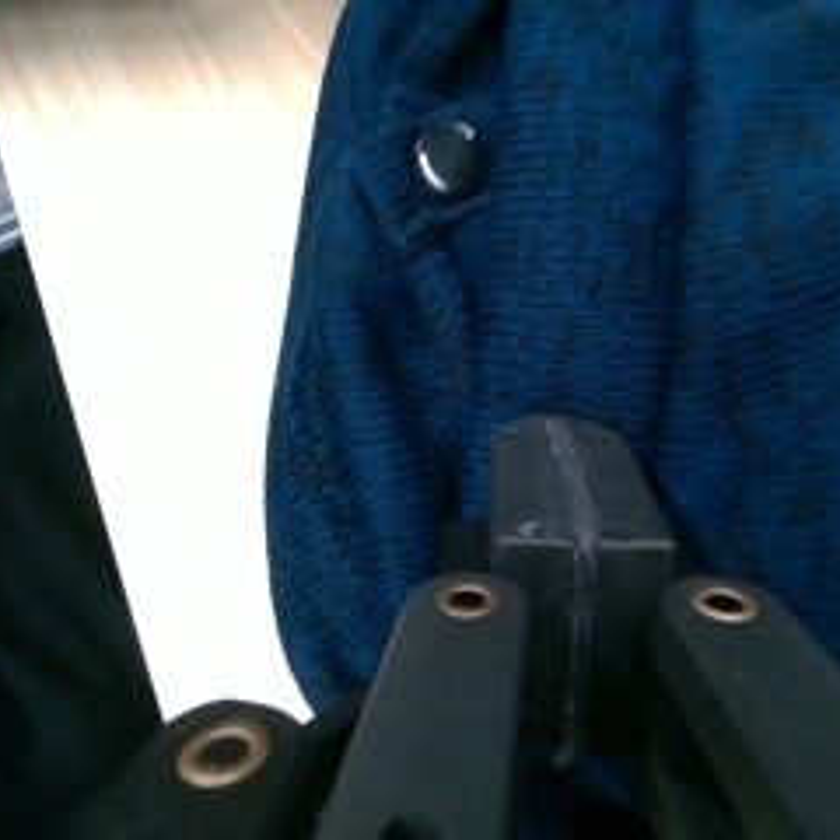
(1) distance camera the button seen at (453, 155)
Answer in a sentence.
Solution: The distance between the lens and the button seen at (453, 155) is 12.8 centimeters.
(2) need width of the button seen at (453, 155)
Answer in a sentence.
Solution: A gripper closing on the button seen at (453, 155) needs an opening of about 1.2 centimeters.
